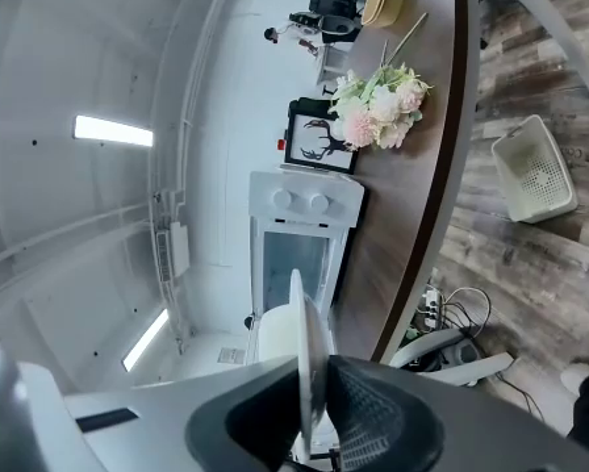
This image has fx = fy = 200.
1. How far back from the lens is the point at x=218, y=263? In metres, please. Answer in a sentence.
Along the camera's viewing axis, the point at x=218, y=263 is 4.175 metres out.
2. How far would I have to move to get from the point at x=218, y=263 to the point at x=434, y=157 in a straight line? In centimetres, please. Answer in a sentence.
The segment joining the point at x=218, y=263 and the point at x=434, y=157 has a length of 440.4 centimetres.
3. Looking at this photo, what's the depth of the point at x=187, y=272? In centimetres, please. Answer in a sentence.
In this image, the depth of the point at x=187, y=272 is roughly 419.5 centimetres.
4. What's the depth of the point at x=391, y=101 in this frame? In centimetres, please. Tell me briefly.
The point at x=391, y=101 is at a depth of 24.8 centimetres.
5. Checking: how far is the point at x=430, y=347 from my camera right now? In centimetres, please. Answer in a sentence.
Seen from the camera, the point at x=430, y=347 lies at a depth of 65.9 centimetres.
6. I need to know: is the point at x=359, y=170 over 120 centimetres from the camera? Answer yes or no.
No.
